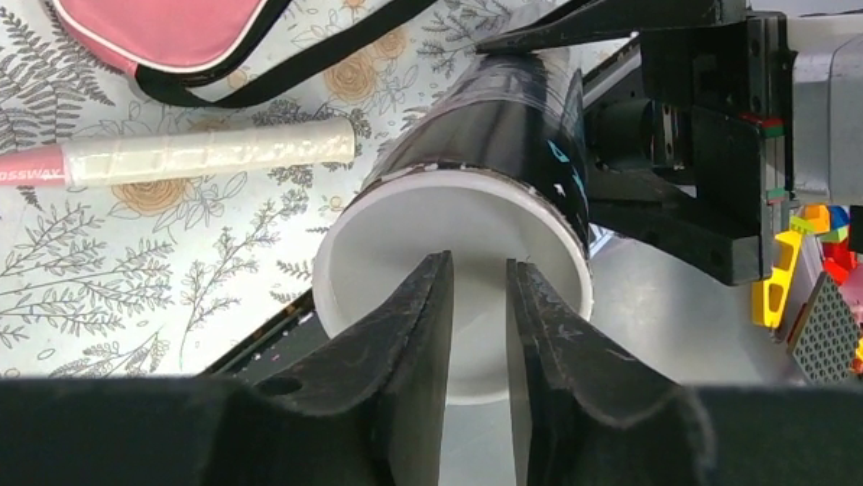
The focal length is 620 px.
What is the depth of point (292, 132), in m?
0.39
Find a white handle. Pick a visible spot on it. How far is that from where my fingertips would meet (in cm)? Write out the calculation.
Where the fingertips would meet: at (478, 273), depth: about 14.9 cm
White handle: at (116, 159), depth: about 32.1 cm
Forward = object depth - fingertip depth = 32.1 - 14.9 = 17.2 cm
Right of the fingertips: about -19.1 cm
Down from the fingertips: about -3.7 cm
Straight-line distance = sqrt(forward^2 + right^2 + down^2) = sqrt(17.2^2 + (-19.1)^2 + (-3.7)^2) = 26.0 cm
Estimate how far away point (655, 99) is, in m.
0.28
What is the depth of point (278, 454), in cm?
4.2
